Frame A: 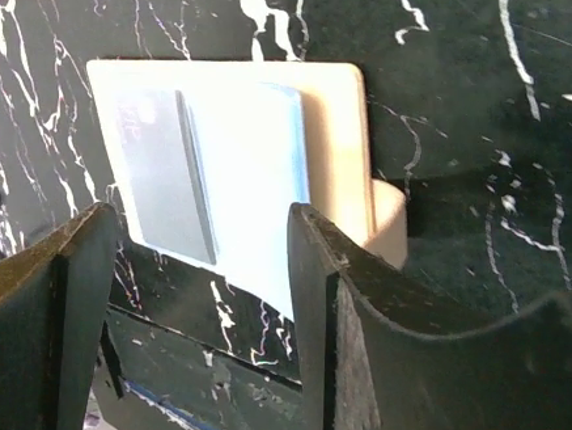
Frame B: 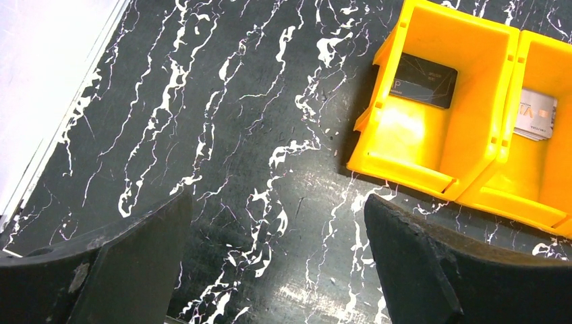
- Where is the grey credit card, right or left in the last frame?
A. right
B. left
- A
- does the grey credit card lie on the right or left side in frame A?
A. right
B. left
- B
